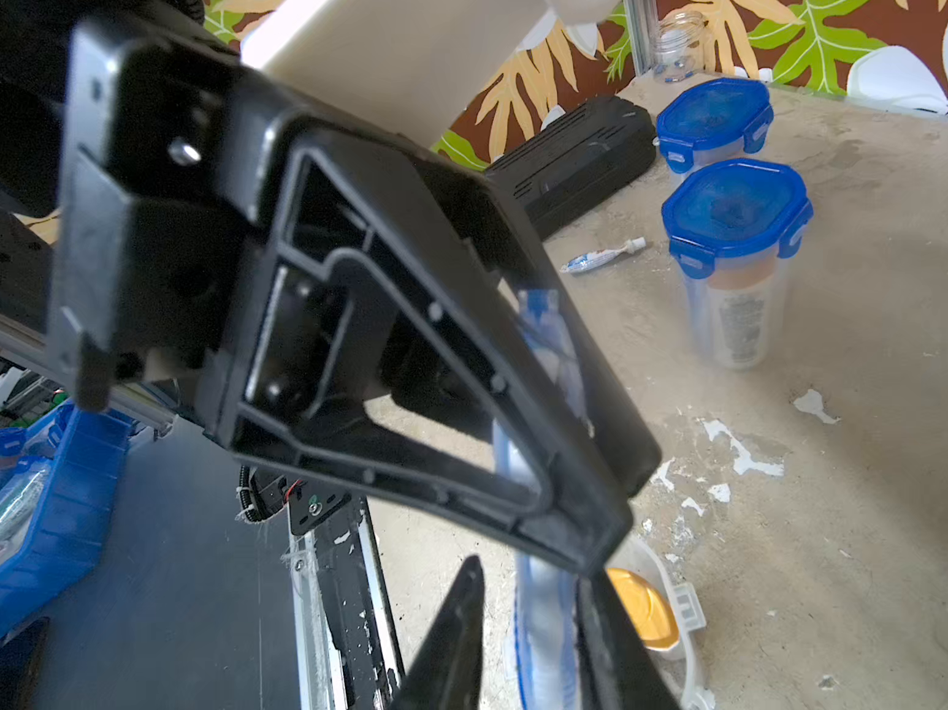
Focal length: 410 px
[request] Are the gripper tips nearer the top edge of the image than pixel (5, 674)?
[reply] Yes.
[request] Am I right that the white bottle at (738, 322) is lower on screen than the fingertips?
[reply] No.
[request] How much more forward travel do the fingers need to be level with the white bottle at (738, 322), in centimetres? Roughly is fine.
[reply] Estimated 23 centimetres.
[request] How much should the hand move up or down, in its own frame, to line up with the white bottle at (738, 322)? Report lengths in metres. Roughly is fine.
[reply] Shift 0.04 metres down.
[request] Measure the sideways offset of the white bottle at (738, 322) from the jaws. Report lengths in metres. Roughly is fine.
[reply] Approximately 0.16 metres right.
